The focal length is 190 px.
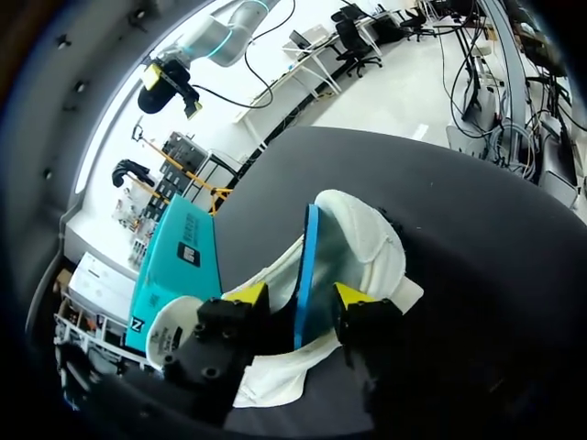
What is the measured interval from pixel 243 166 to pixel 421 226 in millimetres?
3075

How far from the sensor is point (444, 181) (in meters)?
0.168

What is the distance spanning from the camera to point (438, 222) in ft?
0.510

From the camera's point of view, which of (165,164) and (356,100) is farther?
(165,164)

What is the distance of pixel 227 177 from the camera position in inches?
115.22

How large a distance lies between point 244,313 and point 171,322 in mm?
75

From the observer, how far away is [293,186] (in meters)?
0.366

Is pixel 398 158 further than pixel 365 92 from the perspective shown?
No

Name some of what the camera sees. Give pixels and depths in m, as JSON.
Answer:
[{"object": "blue insole", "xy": [309, 260], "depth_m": 0.097}, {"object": "shoe", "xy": [371, 247], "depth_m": 0.094}]

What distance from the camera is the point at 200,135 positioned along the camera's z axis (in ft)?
7.977

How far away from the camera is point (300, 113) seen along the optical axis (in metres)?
2.927

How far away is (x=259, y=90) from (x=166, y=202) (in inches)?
84.44

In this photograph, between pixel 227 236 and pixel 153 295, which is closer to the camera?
pixel 153 295

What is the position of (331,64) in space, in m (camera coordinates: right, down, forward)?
(0.554, -2.636, 2.626)

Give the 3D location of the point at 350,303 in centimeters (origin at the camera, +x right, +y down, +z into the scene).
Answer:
(2.4, 4.3, 8.2)

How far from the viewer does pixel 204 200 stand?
114.35 inches

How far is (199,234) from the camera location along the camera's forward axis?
18.17 inches

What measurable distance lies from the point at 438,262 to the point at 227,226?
18.45 inches
